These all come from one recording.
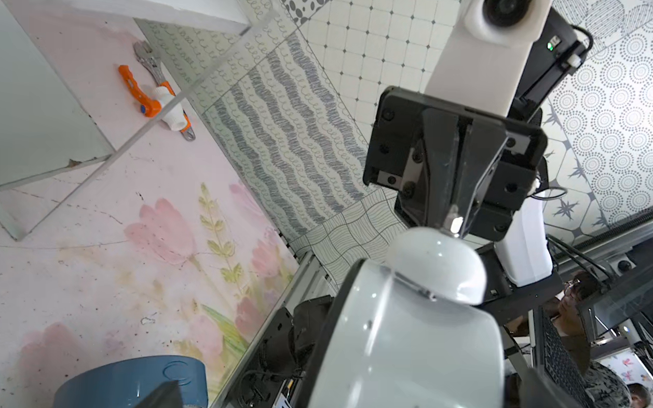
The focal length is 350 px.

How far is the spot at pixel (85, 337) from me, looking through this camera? 40.0 cm.
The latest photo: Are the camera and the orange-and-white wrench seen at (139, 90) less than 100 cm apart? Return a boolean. True
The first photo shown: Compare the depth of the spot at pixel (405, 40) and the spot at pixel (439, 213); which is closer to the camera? The spot at pixel (439, 213).
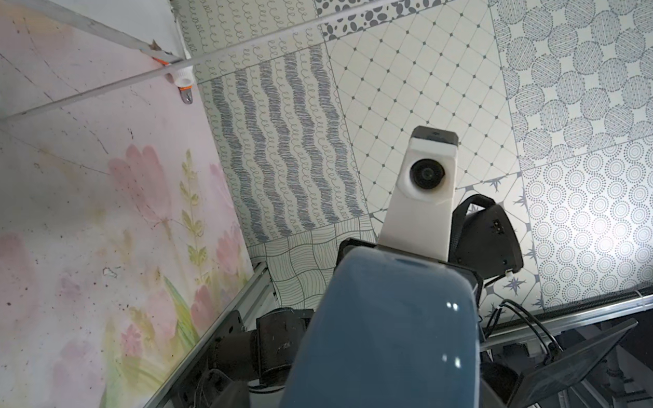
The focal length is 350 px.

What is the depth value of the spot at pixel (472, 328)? 8.1 cm.
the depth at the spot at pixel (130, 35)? 22.3 cm.
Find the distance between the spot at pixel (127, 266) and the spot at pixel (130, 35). 26.2 cm.
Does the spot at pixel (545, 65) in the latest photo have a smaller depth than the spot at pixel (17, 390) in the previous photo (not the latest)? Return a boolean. False
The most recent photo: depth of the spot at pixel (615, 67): 66.3 cm.
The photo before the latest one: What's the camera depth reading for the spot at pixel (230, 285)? 60.2 cm.
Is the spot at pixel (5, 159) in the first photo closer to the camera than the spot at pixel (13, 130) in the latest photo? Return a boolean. True
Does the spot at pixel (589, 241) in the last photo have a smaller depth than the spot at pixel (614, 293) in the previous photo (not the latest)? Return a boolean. False
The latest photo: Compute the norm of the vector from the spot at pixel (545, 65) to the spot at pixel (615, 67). 14.0 cm.
